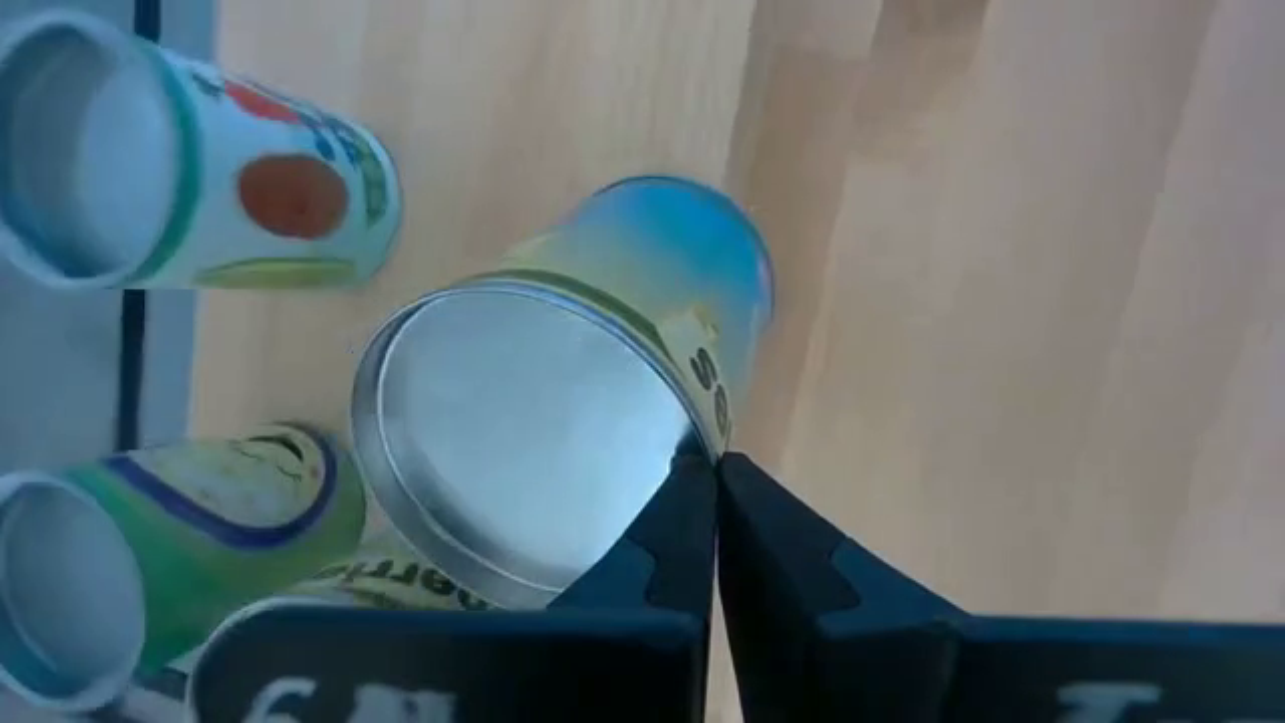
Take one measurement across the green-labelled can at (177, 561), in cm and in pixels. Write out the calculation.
Actual size ≈ 5.8 cm
Endpoints: (156, 448), (193, 645)
Size in the image = √((193 - 156)² + (645 - 448)²) = 200 px
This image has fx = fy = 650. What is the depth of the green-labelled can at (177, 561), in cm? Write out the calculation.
Distance = focal length × actual size / size in the image = 650 × 5.8 / 200 = 18.9 cm
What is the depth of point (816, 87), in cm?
33.0
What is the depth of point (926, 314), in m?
0.327
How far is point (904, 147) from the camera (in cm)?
32.3
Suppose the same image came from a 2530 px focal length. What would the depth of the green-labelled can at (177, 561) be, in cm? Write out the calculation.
Distance = focal length × actual size / size in the image = 2530 × 5.8 / 200 = 73.4 cm
